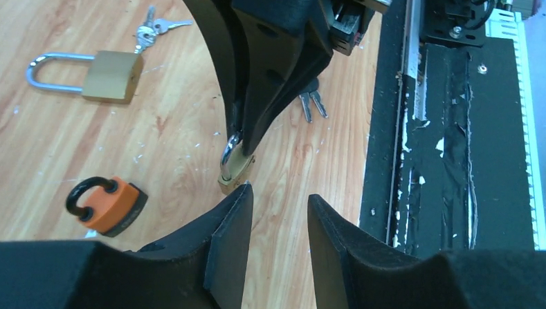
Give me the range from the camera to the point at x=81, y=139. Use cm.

about 28.9 cm

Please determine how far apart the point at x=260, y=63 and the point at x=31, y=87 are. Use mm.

about 316 mm

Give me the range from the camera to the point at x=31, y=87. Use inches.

about 12.3 in

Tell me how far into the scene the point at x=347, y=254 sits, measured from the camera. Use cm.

about 7.3 cm

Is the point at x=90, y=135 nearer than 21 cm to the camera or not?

no

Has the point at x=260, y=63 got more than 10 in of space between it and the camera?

no

